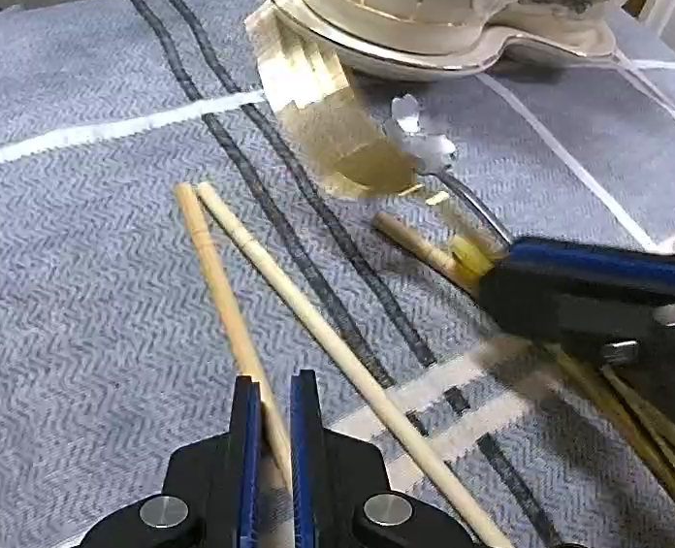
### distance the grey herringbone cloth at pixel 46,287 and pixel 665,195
24.4cm.

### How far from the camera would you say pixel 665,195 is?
23.6cm.

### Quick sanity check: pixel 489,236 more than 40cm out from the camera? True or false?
False.

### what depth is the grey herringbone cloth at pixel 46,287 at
13.6cm.

